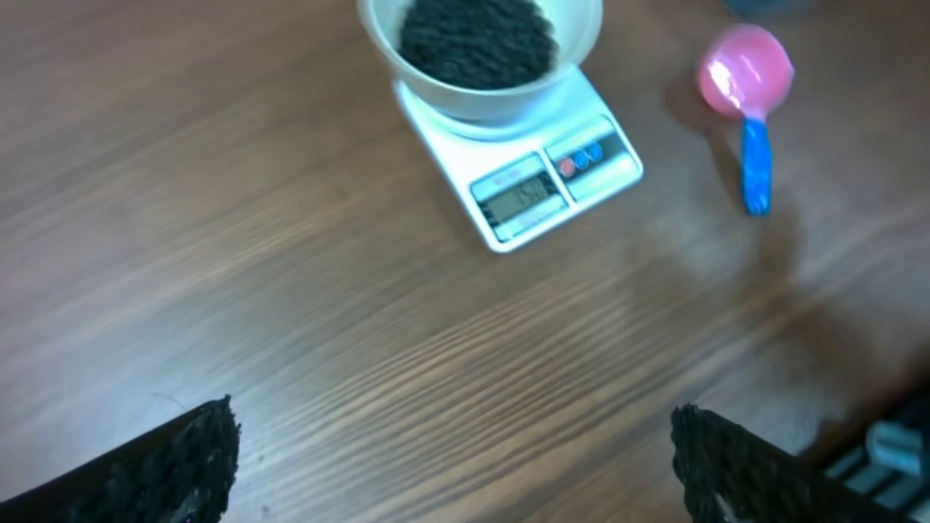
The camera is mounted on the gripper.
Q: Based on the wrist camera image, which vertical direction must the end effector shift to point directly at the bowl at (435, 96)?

up

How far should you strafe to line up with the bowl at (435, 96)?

left 2.2 cm

